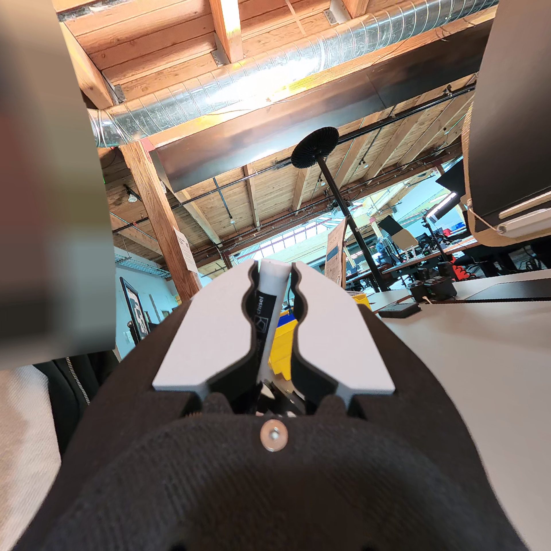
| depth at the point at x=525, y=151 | 25.9 cm |
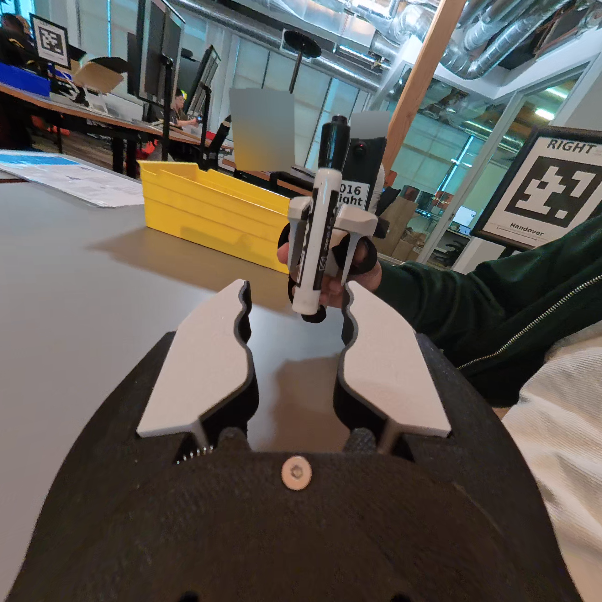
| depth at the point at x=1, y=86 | 149.4 cm |
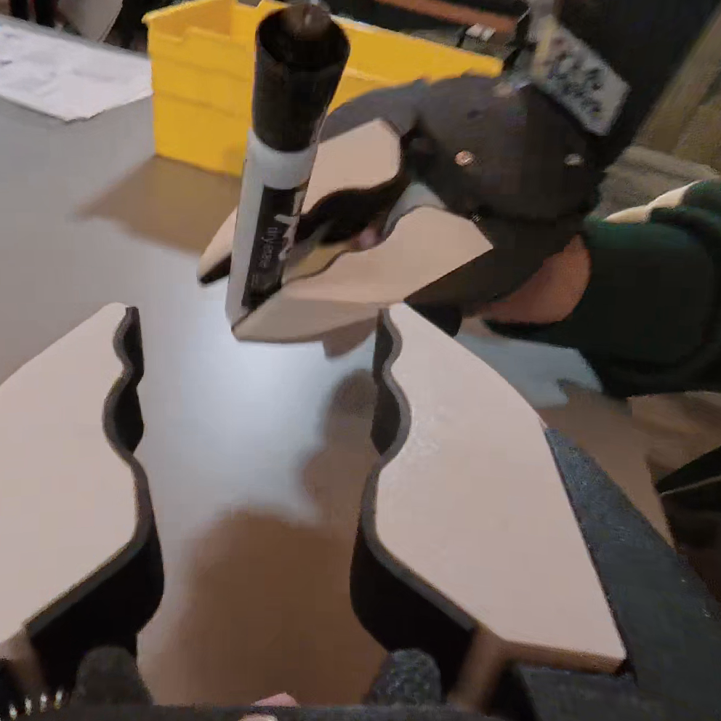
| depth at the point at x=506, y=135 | 23.0 cm |
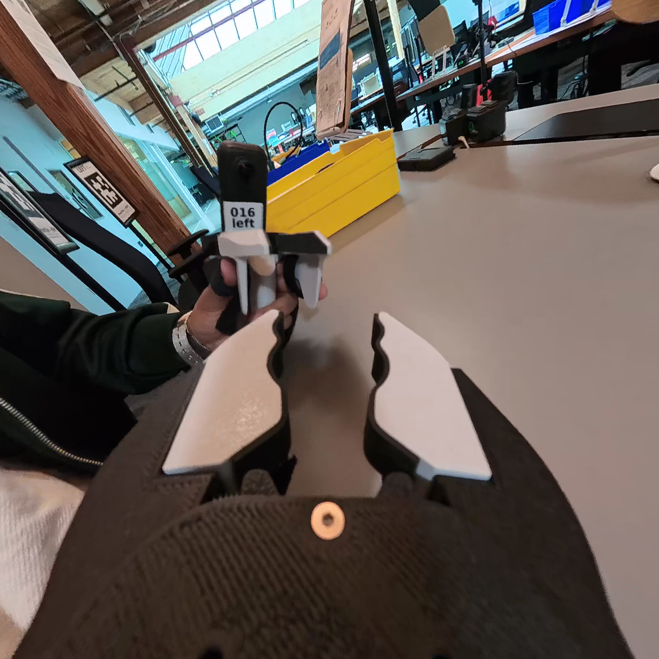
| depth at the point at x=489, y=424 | 7.5 cm |
